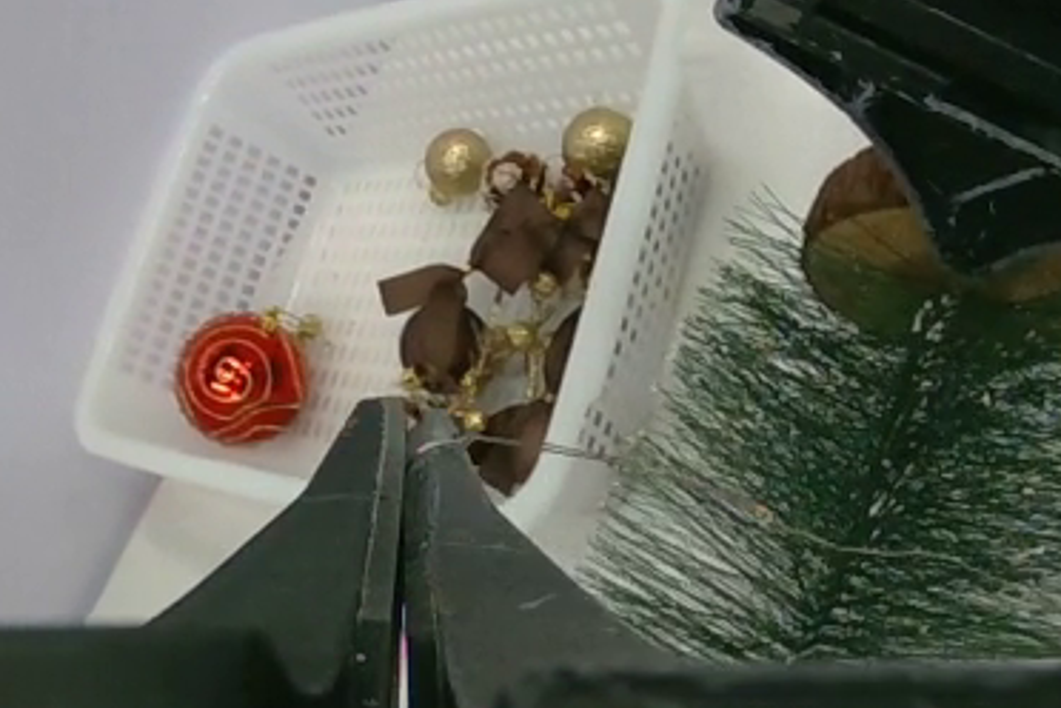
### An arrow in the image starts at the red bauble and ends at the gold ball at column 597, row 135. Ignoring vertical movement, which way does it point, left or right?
right

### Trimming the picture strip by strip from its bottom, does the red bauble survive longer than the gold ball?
no

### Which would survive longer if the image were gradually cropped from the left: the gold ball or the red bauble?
the gold ball

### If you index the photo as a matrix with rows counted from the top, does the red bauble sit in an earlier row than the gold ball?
no

